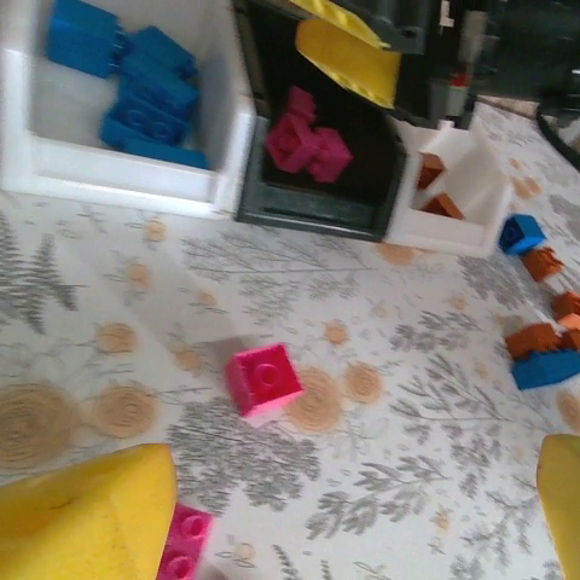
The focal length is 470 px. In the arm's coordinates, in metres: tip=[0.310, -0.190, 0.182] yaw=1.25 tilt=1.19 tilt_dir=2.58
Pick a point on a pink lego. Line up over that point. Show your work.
Pink lego: pixel (265, 381)
Going straight down, the gripper lands at: (179, 565)
Gap right in the picture ≈ 0.029 m
Gap up in the picture ≈ 0.091 m
Picture right, in the arm's axes = (cos(yaw), sin(yaw)) = (cos(1.25), sin(1.25)) = (0.315, 0.949)
Picture up, in the arm's axes = (-sin(yaw), cos(yaw)) = (-0.949, 0.315)
Move = gap right · picture right + gap up · picture up = 0.029 · (0.315, 0.949) + 0.091 · (-0.949, 0.315) = (-0.077, 0.056) m
Target = tip + move = (0.310, -0.190) + (-0.077, 0.056) = (0.233, -0.134) m
Length of the move = √((-0.077)² + 0.056²) = 0.095 m
Already lined up (within 0.02 m)? 0.095 ≥ 0.02, so no
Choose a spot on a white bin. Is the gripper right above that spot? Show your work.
White bin: pixel (29, 158)
Going straight down, the gripper lands at: (179, 565)
Gap right in the picture ≈ -0.115 m
Gap up in the picture ≈ 0.165 m
Picture right, in the arm's axes = (cos(yaw), sin(yaw)) = (cos(1.25), sin(1.25)) = (0.315, 0.949)
Picture up, in the arm's axes = (-sin(yaw), cos(yaw)) = (-0.949, 0.315)
Move = gap right · picture right + gap up · picture up = -0.115 · (0.315, 0.949) + 0.165 · (-0.949, 0.315) = (-0.193, -0.057) m
Target = tip + move = (0.310, -0.190) + (-0.193, -0.057) = (0.117, -0.247) m
Length of the move = √((-0.193)² + (-0.057)²) = 0.201 m
Lined up (within 0.02 m)? 0.201 ≥ 0.02, so no
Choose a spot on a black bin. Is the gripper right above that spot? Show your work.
Black bin: pixel (320, 218)
Going straight down, the gripper lands at: (179, 565)
Gap right in the picture ≈ 0.048 m
Gap up in the picture ≈ 0.213 m
Picture right, in the arm's axes = (cos(yaw), sin(yaw)) = (cos(1.25), sin(1.25)) = (0.315, 0.949)
Picture up, in the arm's axes = (-sin(yaw), cos(yaw)) = (-0.949, 0.315)
Move = gap right · picture right + gap up · picture up = 0.048 · (0.315, 0.949) + 0.213 · (-0.949, 0.315) = (-0.187, 0.113) m
Target = tip + move = (0.310, -0.190) + (-0.187, 0.113) = (0.123, -0.077) m
Length of the move = √((-0.187)² + 0.113²) = 0.218 m
Lined up (within 0.02 m)? 0.218 ≥ 0.02, so no
